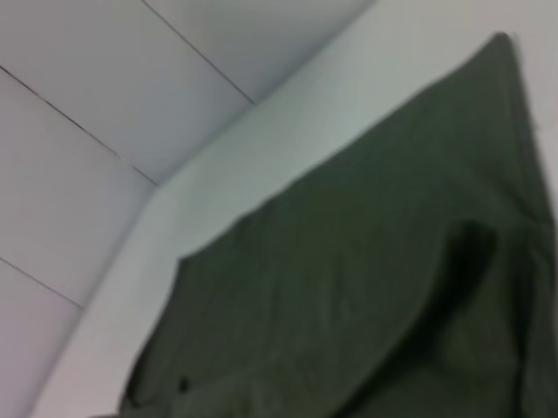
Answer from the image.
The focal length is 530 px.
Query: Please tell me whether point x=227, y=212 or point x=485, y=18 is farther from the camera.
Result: point x=227, y=212
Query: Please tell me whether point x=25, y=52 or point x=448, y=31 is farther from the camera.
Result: point x=25, y=52
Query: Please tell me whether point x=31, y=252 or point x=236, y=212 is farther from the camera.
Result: point x=31, y=252
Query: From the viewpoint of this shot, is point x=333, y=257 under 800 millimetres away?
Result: yes
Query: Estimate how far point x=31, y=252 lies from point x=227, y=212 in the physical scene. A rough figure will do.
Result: 502 millimetres
